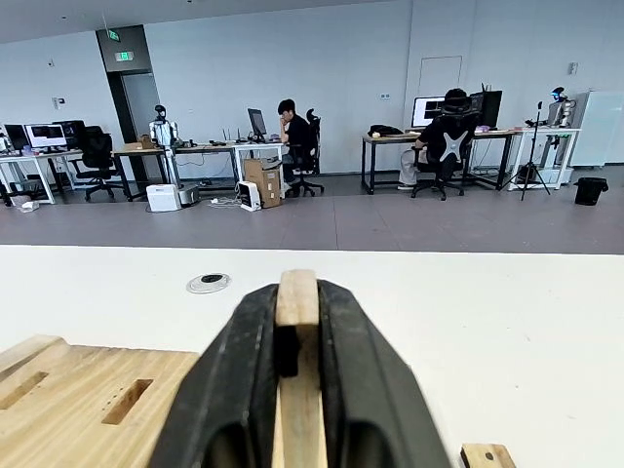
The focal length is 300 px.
How far from the camera would you say the wooden bar seen at (297, 293) is? approx. 8.6 centimeters
How far from the camera would you say pixel (234, 322) is? approx. 7.2 centimeters
How far from the camera would you say pixel (72, 315) is? approx. 33.0 centimeters
How far from the camera would you say pixel (145, 426) is? approx. 15.8 centimeters
